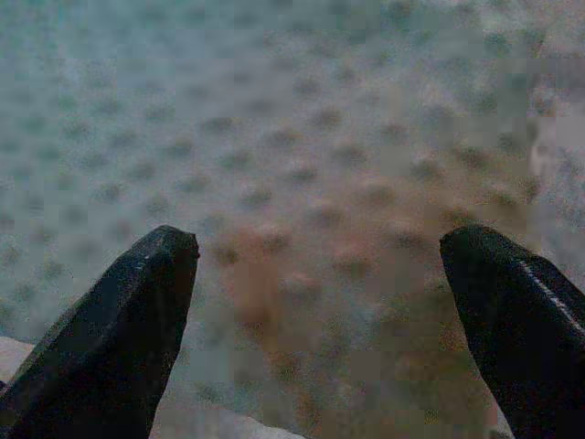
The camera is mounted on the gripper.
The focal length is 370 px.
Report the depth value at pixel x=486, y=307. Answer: 8.0 centimeters
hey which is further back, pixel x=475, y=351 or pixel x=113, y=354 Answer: Pixel x=475, y=351
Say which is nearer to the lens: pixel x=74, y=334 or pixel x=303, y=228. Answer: Pixel x=74, y=334
